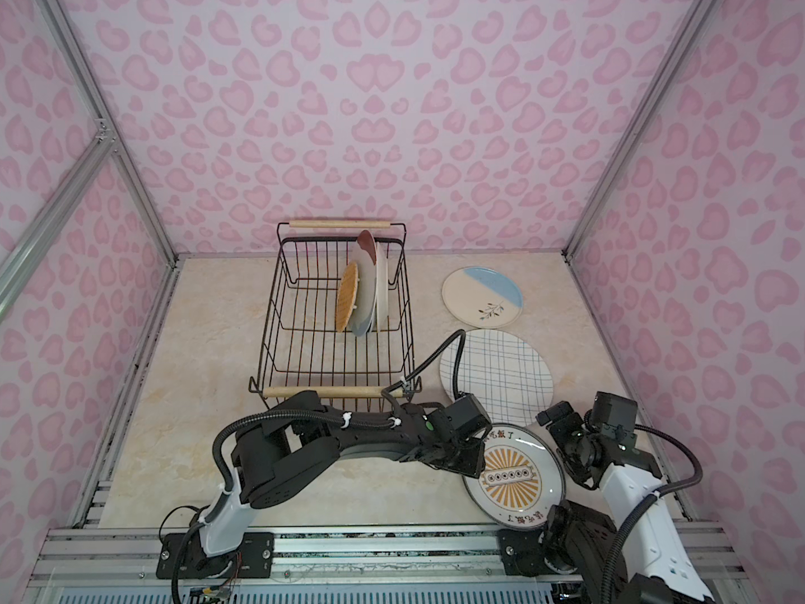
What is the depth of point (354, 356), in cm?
99.1
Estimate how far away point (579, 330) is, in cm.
106.2
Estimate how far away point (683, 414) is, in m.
0.87
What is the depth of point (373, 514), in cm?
80.0
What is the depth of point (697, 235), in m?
0.84
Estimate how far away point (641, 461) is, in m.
0.59
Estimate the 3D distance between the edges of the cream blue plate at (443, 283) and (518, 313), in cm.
21.1
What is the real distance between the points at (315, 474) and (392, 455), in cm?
15.7
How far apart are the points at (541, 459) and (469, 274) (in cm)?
50.4
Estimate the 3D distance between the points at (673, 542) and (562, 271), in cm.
84.0
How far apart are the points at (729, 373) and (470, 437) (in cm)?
48.9
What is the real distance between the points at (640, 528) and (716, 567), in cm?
44.8
